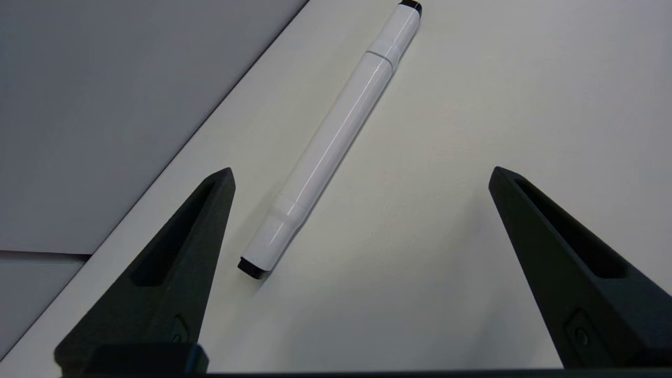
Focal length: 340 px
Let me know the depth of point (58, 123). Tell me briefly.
Its depth is about 0.12 m.
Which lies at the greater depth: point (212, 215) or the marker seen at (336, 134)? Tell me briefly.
It's the marker seen at (336, 134).
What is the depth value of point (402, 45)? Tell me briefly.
The camera is 0.17 m from point (402, 45).
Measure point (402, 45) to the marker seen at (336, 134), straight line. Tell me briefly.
Estimated: 0.06 m.
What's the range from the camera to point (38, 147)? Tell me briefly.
It's about 0.12 m away.
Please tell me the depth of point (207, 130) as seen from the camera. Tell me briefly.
About 0.18 m.
